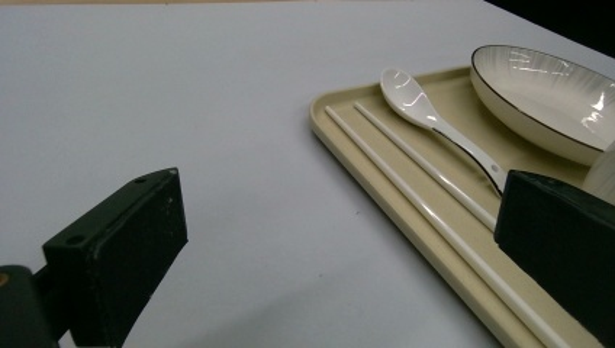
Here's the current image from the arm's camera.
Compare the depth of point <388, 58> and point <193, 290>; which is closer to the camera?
point <193, 290>

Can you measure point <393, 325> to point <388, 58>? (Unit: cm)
~28.2 centimetres

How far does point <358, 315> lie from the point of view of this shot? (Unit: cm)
~14.3 centimetres

